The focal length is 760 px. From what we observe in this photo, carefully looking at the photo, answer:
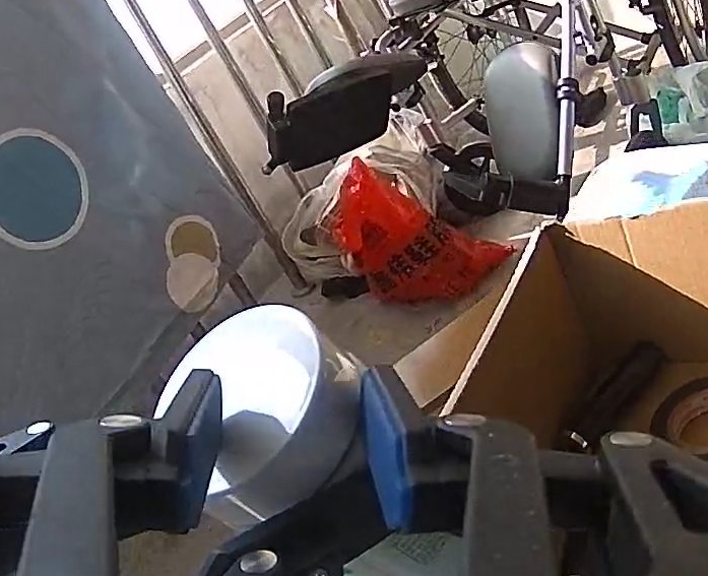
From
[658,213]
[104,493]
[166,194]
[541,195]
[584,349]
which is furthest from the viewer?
[166,194]

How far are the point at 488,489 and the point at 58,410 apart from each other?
1.423 m

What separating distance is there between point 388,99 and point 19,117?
0.692 metres

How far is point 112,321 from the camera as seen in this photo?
57.52 inches

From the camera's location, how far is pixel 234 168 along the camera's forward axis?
174.4 cm

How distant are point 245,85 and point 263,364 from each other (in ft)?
5.722

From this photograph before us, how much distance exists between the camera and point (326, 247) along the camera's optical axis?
1.773 metres

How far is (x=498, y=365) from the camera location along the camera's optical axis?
388 mm

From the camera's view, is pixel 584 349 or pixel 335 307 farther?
pixel 335 307

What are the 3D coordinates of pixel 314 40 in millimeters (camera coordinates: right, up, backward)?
(-101, 663, -1967)

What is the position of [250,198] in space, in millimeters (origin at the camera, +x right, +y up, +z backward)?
(-245, 211, -1785)

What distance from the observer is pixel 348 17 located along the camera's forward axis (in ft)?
6.787

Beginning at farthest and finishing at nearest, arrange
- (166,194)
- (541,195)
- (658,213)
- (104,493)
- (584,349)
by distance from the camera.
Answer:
1. (166,194)
2. (541,195)
3. (584,349)
4. (658,213)
5. (104,493)

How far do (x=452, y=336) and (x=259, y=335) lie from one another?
1000mm

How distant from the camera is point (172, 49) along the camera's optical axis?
5.443 ft

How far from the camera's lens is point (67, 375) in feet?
4.547

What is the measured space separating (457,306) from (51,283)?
0.792 m

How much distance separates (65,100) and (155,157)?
0.238 metres

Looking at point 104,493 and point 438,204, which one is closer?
point 104,493

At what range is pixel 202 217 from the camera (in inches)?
64.29

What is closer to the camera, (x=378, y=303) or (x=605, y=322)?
(x=605, y=322)

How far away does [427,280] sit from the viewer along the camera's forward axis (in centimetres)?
155.0

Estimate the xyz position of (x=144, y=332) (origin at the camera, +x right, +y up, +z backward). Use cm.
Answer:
(-42.6, -9.5, -152.0)
